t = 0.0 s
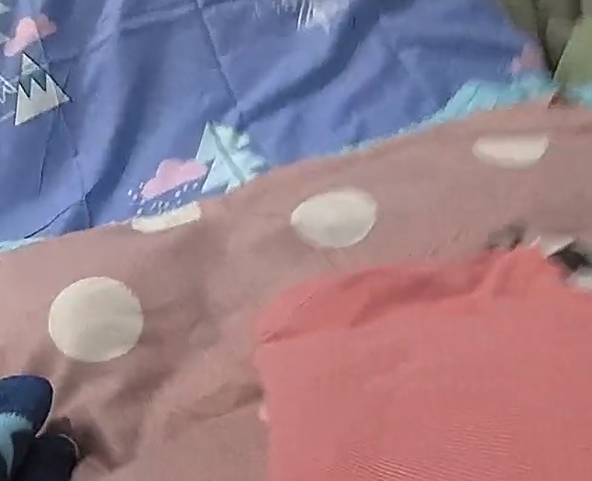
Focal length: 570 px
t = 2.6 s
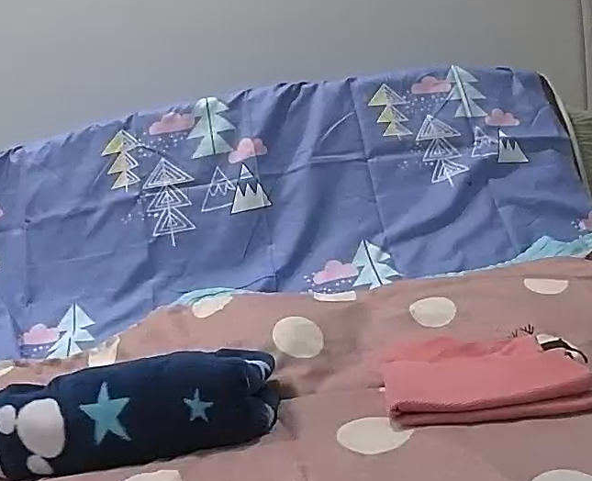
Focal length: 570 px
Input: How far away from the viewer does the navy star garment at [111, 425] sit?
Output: Roughly 49.3 centimeters from the viewpoint.
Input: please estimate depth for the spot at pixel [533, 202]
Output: About 121.1 centimeters from the camera.
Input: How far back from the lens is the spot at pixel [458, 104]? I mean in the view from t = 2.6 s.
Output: Roughly 130.6 centimeters.
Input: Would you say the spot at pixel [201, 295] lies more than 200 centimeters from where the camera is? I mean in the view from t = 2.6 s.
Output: no
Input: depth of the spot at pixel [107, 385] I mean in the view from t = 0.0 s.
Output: Close to 34.3 centimeters.
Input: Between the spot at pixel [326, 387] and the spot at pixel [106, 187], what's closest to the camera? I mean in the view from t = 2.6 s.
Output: The spot at pixel [326, 387] sits closer.
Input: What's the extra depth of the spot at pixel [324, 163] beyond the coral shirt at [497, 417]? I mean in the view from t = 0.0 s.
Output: Roughly 37.0 centimeters farther from the camera.
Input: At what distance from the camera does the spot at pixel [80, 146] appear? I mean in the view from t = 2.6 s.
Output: Roughly 119.2 centimeters.
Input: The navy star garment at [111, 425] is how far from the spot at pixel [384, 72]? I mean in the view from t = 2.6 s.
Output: My estimate is 108.1 centimeters.
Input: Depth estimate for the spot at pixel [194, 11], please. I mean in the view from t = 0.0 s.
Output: It's 81.7 centimeters away.
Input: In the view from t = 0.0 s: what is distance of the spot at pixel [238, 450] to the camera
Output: The depth is 24.2 centimeters.
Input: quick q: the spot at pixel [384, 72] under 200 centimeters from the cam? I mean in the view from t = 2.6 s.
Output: yes
